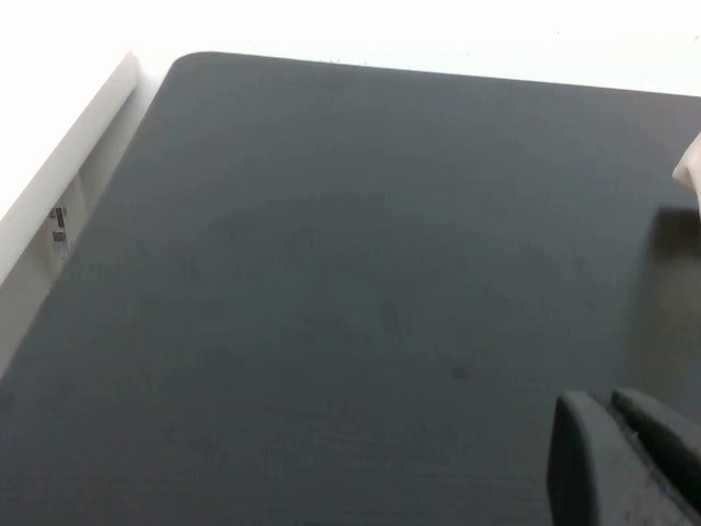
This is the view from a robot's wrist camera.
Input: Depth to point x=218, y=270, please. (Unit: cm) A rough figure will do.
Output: 36 centimeters.
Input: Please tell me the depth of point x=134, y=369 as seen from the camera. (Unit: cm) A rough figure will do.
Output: 31 centimeters.
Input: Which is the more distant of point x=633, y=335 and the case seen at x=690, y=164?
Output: The case seen at x=690, y=164.
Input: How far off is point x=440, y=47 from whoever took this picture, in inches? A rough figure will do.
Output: 23 inches.
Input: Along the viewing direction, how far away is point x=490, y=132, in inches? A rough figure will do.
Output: 20 inches.
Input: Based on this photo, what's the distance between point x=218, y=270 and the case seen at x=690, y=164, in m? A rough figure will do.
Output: 0.31 meters.
